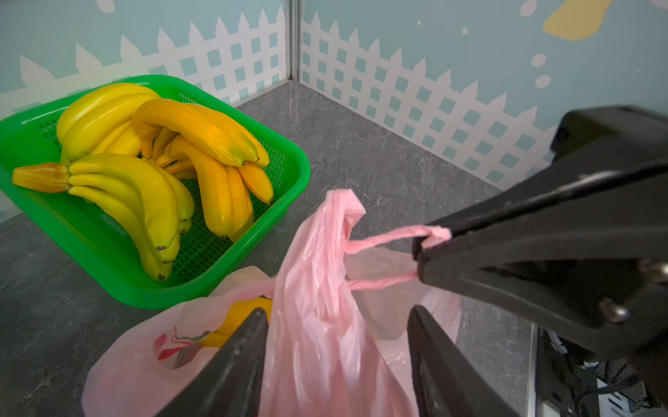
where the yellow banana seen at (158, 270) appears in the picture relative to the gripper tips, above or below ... above
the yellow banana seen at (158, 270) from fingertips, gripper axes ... 21.0 cm to the left, 10.3 cm down, 14.9 cm forward
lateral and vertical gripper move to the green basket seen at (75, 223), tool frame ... 29.0 cm to the left, 4.9 cm down
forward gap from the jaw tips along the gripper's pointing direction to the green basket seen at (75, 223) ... 15.8 cm
